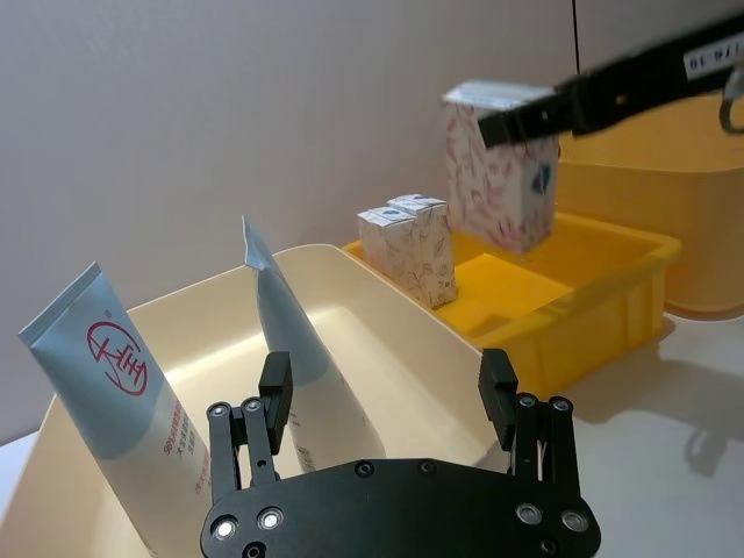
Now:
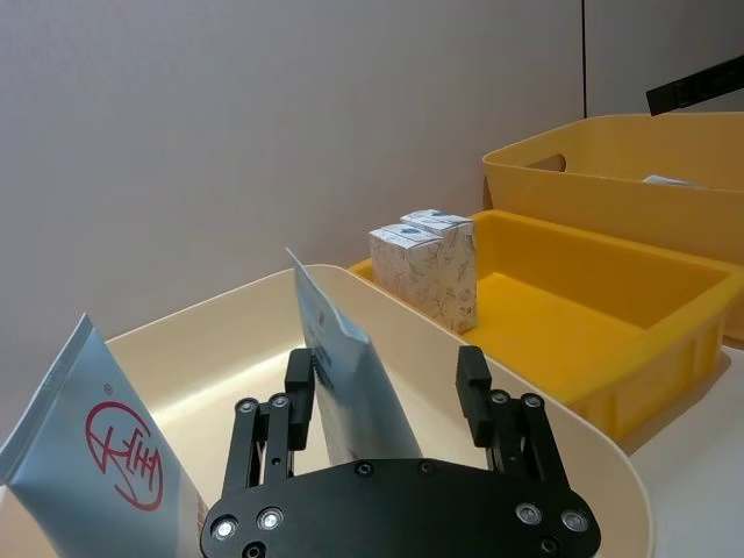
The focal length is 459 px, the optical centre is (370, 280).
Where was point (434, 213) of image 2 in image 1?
[416, 196]
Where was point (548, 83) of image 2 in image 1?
[539, 74]
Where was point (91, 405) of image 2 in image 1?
[93, 320]
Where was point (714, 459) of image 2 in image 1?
[632, 407]
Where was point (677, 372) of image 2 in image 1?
[610, 333]
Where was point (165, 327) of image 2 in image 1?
[184, 296]
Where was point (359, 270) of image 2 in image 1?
[351, 249]
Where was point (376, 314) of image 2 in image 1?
[359, 285]
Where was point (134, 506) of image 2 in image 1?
[118, 388]
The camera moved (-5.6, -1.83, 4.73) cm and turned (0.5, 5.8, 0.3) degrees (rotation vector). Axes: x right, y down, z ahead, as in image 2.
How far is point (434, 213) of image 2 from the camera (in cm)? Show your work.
In image 1: (416, 196)
Lens distortion: small
Without the rotation = (416, 196) rotated by (-0.5, -5.8, -0.3) degrees = (369, 200)
Shift in x = 369 − 434 = -65 px
Pixels from centre = 369 − 370 = -1 px
Depth = (focal length × move right − pixels from centre × move ahead) / shift = (459 × (-5.6) − (-1) × 4.73) / (-65) = (-2570.4 − (-4.73)) / (-65) = -2565.67 / (-65) = 39.5 cm
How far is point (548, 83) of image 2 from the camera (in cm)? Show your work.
In image 1: (539, 74)
Lens distortion: small
Without the rotation = (539, 74) rotated by (-0.5, -5.8, -0.3) degrees = (486, 84)
Shift in x = 486 − 548 = -62 px
Pixels from centre = 486 − 370 = 116 px
Depth = (focal length × move right − pixels from centre × move ahead) / shift = (459 × (-5.6) − 116 × 4.73) / (-62) = (-2570.4 − 548.68) / (-62) = -3119.08 / (-62) = 50.3 cm
